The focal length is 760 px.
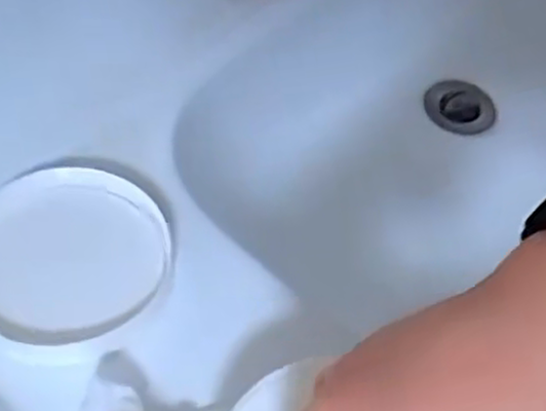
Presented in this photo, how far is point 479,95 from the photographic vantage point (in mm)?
673

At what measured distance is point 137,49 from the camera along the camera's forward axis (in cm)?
48.3

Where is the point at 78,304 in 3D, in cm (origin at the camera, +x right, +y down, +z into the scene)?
(-9.5, 4.8, 37.1)

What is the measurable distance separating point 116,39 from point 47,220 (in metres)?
0.137

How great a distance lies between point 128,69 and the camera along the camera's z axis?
47.7 centimetres

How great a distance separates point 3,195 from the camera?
0.394 m

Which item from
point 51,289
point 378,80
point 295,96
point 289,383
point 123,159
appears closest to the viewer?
point 289,383

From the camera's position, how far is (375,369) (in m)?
0.253

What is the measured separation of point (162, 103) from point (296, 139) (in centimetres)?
11.8

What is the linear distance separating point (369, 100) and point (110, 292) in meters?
0.322

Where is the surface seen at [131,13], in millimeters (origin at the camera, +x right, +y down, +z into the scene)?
(-89, -121, 478)

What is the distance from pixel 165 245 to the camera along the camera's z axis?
39.3 centimetres

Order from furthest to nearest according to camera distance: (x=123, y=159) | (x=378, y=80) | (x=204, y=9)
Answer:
1. (x=378, y=80)
2. (x=204, y=9)
3. (x=123, y=159)

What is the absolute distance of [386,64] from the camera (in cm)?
63.7

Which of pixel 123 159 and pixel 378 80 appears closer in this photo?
pixel 123 159

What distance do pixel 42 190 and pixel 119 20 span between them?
0.438 ft

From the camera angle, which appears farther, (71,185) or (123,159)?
(123,159)

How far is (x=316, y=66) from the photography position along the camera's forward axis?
0.582m

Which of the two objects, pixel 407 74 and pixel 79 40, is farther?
pixel 407 74

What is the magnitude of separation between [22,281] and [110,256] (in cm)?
4.4

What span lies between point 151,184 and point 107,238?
0.179 feet

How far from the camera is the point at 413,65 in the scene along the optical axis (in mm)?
657

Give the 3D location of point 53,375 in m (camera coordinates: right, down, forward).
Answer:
(-0.101, 0.078, 0.352)
